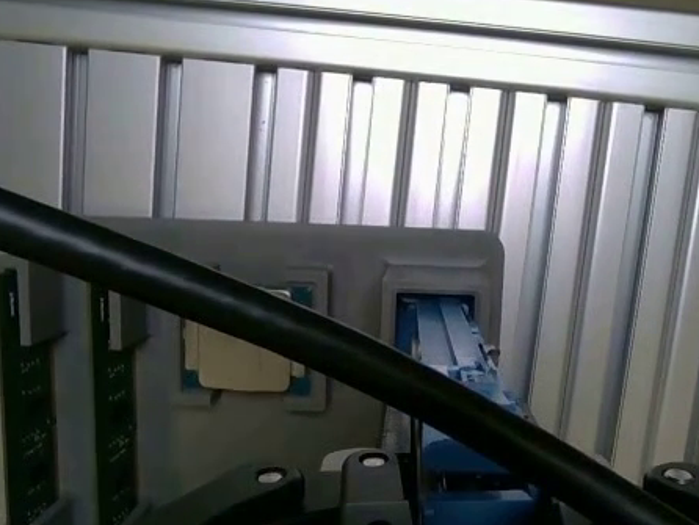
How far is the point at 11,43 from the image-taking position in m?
0.264

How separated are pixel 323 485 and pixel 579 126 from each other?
0.622ft

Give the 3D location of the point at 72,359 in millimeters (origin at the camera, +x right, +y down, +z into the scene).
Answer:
(-116, 41, 272)

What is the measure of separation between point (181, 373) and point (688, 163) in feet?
0.745

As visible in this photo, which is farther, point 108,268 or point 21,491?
point 21,491

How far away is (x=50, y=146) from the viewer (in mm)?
268

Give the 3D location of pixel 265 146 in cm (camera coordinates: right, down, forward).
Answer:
(-3.4, -4.8, 26.0)

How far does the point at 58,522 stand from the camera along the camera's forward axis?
0.884 ft

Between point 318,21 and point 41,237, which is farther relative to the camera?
point 318,21

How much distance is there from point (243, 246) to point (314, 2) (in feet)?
0.335

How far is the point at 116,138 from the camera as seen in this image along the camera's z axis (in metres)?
0.265

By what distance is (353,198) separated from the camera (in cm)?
25.7

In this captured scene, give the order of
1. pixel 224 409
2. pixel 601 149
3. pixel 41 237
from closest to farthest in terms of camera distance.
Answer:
1. pixel 41 237
2. pixel 601 149
3. pixel 224 409

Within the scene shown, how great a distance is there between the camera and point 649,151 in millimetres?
243

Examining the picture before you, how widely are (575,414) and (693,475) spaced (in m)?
0.160

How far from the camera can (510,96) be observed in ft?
0.808

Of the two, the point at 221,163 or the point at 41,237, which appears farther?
the point at 221,163

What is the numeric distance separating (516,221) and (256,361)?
0.393 ft

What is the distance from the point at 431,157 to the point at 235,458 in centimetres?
15.3

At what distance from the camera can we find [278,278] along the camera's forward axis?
247mm

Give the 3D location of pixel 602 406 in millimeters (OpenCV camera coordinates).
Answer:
(109, 62, 256)

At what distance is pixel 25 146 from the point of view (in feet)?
0.883

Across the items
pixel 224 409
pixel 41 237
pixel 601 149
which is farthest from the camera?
pixel 224 409
